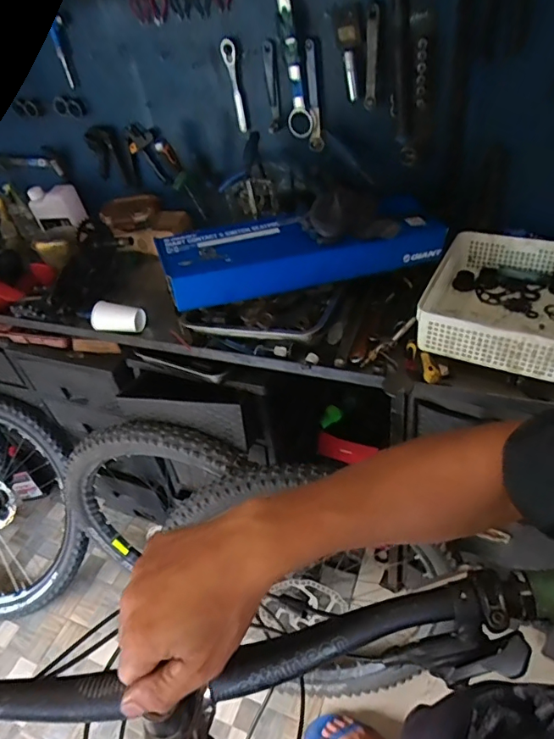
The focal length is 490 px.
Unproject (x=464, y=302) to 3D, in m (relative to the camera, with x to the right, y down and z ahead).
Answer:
(0.367, -0.132, 0.956)

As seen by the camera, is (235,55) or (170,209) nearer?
(235,55)

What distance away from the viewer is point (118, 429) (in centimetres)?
109.5

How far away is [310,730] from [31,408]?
112.8cm

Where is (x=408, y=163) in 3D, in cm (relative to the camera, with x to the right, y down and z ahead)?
(27.0, -42.2, 100.5)

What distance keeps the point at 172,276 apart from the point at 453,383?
495 millimetres

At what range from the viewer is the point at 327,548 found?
338mm

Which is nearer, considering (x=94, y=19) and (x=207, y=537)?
(x=207, y=537)

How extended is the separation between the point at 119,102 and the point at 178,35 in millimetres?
224

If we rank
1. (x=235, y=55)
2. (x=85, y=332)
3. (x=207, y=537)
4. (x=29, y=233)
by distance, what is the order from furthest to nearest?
(x=29, y=233) > (x=85, y=332) > (x=235, y=55) > (x=207, y=537)

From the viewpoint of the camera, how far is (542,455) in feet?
1.069

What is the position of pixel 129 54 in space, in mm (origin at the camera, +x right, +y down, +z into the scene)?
(-313, -667, 1037)

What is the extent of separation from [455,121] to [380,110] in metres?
0.139

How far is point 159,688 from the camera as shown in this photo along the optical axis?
0.309 metres

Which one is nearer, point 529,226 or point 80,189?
point 529,226

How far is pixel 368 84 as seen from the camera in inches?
35.36

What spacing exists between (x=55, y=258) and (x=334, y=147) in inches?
28.54

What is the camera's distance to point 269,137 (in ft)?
3.435

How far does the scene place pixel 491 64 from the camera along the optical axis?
0.815 metres

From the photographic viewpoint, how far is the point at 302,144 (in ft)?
3.379

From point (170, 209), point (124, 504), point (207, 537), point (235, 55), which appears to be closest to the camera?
point (207, 537)

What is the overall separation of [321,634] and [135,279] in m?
1.030

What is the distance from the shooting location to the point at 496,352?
2.529ft
